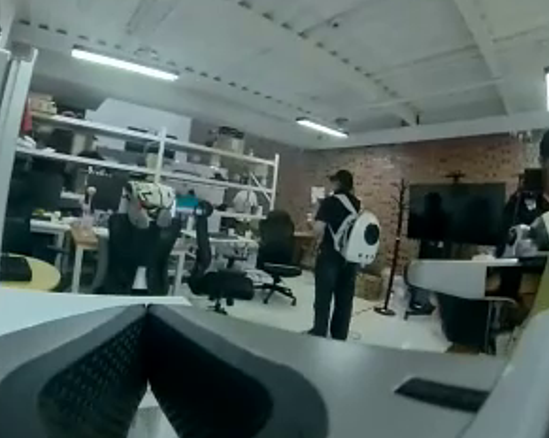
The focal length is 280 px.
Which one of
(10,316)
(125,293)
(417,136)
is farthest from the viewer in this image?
(417,136)

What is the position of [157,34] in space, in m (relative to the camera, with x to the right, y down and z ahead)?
(-1.120, -1.971, 2.466)

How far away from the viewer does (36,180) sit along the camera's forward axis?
1.983 metres

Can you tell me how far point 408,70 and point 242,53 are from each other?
6.516 ft

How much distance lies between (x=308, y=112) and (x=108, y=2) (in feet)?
11.686

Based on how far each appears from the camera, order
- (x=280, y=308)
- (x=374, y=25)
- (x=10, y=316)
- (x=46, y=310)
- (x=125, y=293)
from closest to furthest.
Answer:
(x=10, y=316) → (x=46, y=310) → (x=125, y=293) → (x=374, y=25) → (x=280, y=308)

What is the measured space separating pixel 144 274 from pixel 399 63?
3.373 m

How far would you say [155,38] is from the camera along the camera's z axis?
8.367ft

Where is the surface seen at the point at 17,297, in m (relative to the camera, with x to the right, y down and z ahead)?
(-0.400, 0.157, 0.347)

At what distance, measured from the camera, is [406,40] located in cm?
261.1

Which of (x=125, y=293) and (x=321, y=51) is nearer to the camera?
(x=125, y=293)

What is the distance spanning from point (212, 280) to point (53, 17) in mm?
3175

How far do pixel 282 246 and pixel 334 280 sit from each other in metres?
1.112

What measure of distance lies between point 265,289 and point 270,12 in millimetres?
3404

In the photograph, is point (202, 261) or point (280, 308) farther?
point (280, 308)

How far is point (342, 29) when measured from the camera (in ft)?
8.146

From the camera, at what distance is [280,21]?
92.93 inches

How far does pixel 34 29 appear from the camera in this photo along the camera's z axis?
1.923 metres

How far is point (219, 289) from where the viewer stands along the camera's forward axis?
251.3cm

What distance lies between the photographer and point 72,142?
8.648 feet

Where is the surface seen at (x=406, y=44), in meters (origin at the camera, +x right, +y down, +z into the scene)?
(1.458, -1.632, 2.687)

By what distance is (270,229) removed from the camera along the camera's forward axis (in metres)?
4.014

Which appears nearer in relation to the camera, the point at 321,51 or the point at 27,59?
the point at 27,59
